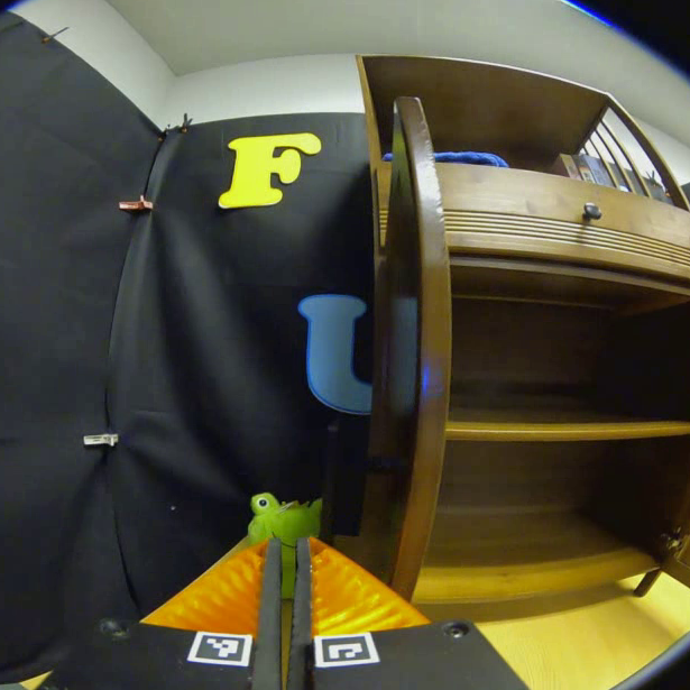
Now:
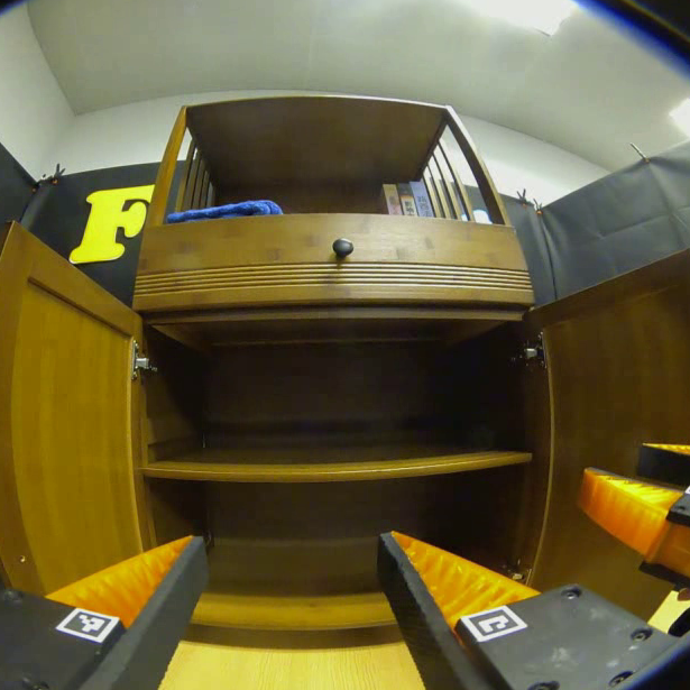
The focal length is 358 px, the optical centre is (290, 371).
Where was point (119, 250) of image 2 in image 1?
[277, 196]
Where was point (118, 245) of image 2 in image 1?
[275, 190]
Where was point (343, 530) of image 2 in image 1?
[512, 499]
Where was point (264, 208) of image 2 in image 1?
[492, 160]
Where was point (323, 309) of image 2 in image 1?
[573, 267]
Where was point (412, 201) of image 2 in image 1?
[589, 173]
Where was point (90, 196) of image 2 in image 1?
[232, 143]
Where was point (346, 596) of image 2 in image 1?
[530, 565]
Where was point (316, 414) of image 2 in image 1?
[505, 377]
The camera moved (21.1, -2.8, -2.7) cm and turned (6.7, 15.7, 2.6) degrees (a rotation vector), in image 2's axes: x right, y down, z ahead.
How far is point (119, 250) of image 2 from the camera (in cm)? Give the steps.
Match in image 1: (277, 196)
Lens distortion: too large to triangulate
Depth ≈ 95.0 cm
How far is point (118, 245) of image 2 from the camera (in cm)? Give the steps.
Match in image 1: (275, 190)
Lens distortion: too large to triangulate
Depth ≈ 95.2 cm
